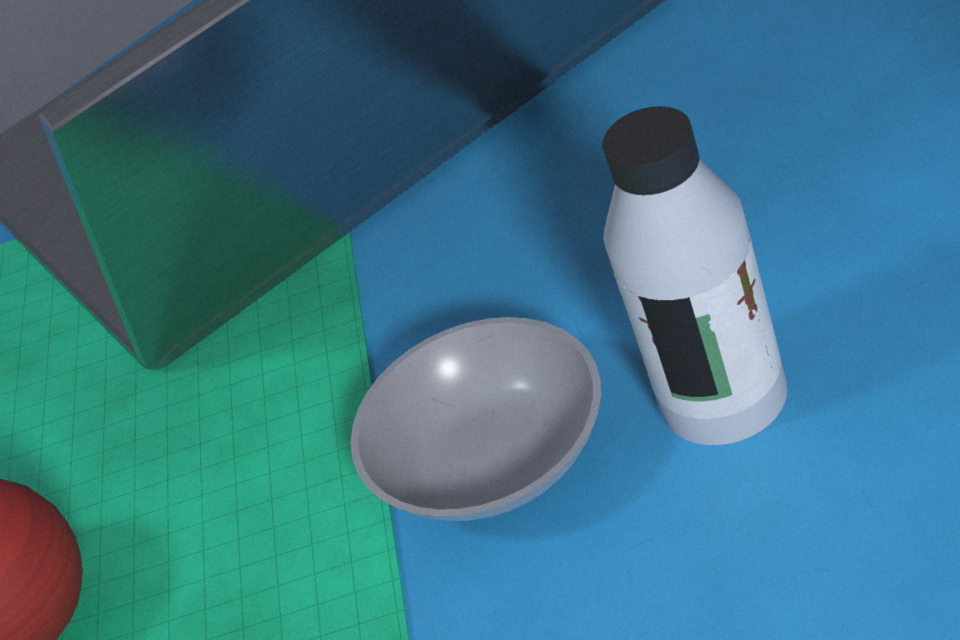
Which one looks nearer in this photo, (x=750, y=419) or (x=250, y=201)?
(x=750, y=419)

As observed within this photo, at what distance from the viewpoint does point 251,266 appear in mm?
720

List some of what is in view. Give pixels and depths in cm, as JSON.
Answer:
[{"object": "bottle", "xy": [690, 282], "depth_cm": 55.4}]

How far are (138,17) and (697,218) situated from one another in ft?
6.772

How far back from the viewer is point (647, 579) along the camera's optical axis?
57.8 centimetres

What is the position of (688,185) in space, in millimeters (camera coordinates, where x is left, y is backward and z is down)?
(-69, -543, -44)

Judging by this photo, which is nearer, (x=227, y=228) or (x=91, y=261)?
(x=227, y=228)

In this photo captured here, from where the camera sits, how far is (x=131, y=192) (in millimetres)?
593

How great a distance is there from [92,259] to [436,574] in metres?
0.277

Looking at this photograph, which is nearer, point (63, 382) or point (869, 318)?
point (869, 318)

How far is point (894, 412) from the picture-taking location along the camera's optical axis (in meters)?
0.597

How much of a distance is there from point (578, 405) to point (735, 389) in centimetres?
6.6

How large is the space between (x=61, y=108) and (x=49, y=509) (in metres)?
0.169

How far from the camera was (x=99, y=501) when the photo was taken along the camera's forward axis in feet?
2.251

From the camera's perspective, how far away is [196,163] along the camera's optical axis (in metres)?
0.611

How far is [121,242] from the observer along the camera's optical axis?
618mm

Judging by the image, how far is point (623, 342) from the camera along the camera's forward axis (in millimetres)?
664

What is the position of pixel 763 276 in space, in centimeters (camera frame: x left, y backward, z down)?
(-11.5, -66.7, -1.8)
